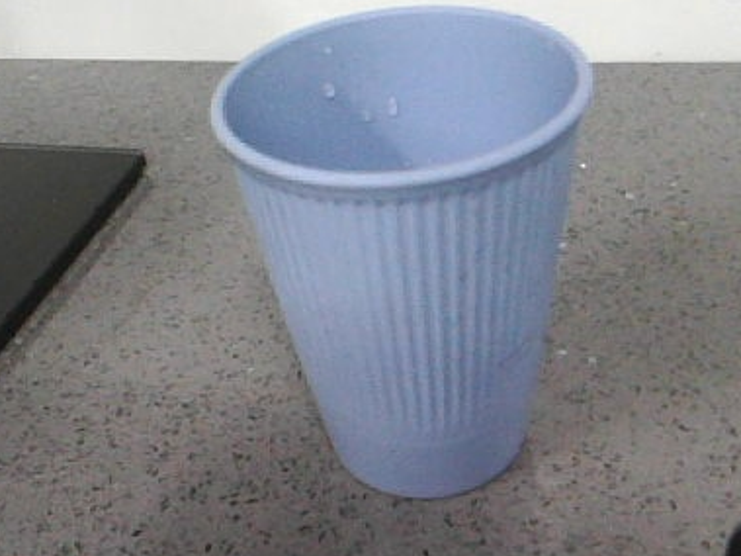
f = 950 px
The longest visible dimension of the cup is 11 centimeters.
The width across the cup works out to 7 centimeters.
